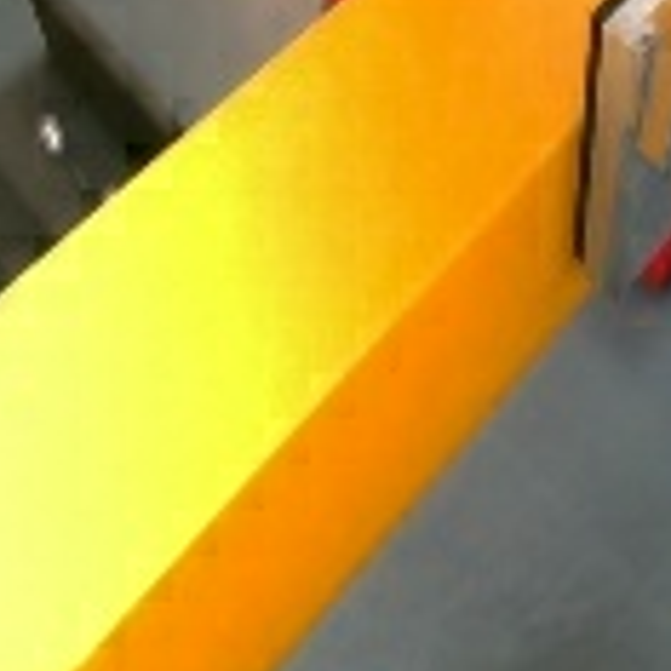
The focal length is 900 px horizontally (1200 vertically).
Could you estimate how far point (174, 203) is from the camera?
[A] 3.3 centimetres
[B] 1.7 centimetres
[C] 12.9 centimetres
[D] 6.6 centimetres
C

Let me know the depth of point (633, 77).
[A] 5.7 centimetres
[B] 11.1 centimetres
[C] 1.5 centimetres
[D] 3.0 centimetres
B

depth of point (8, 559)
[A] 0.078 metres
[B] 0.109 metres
B

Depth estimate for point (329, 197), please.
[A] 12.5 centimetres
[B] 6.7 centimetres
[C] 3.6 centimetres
A

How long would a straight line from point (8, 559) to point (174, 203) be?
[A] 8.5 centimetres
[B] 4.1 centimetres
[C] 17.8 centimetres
B

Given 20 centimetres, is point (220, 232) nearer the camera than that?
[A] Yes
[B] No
A

